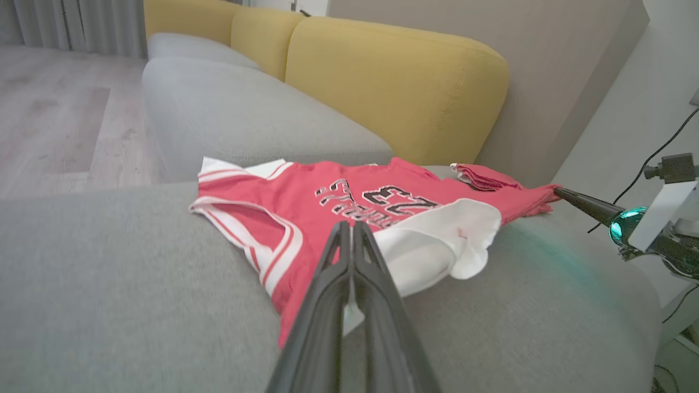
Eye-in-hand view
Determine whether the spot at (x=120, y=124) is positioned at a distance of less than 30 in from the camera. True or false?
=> False
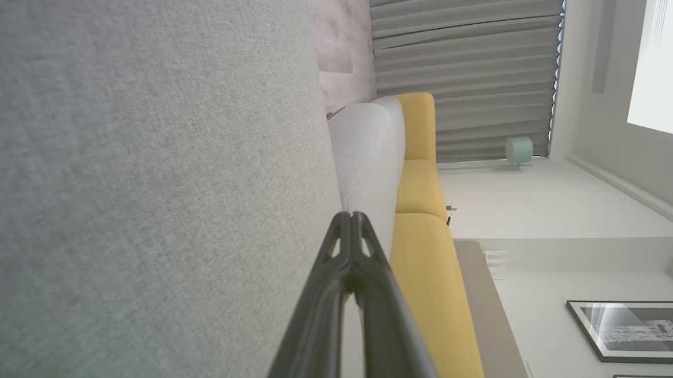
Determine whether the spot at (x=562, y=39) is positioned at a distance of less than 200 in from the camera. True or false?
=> True
